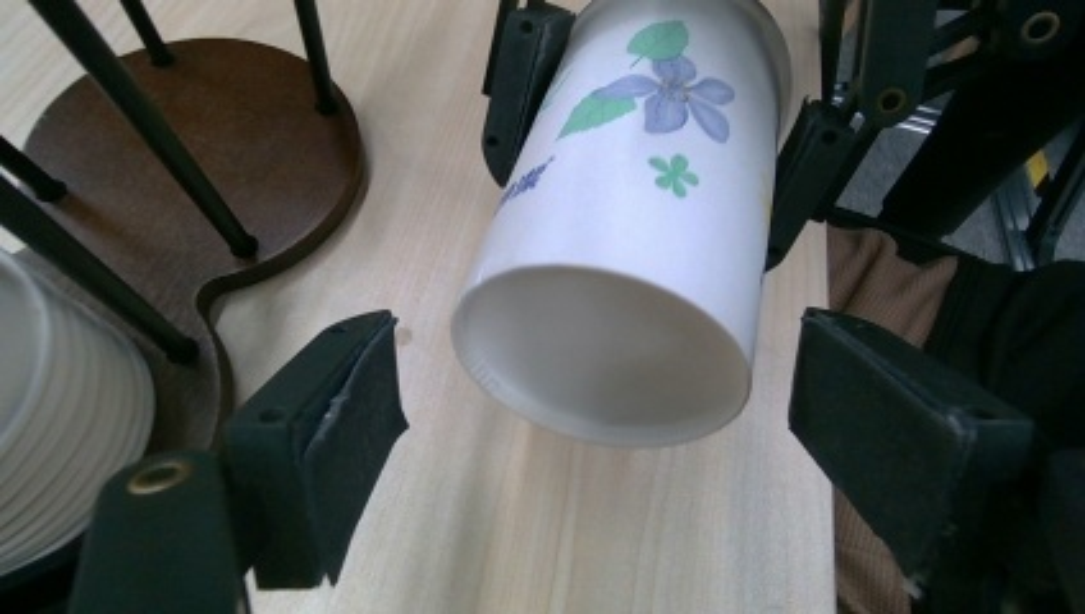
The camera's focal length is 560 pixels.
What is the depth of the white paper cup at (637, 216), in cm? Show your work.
Actual size: about 4.7 cm
Edge pixels: (502, 199), (766, 233)
Apparent size = sqrt((766 - 502)^2 + (233 - 199)^2) = 266 px
Distance = focal length * actual size / apparent size = 560 * 4.7 / 266 = 9.9 cm
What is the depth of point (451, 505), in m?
0.165
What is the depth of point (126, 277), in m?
0.170
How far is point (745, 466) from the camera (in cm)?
18.1
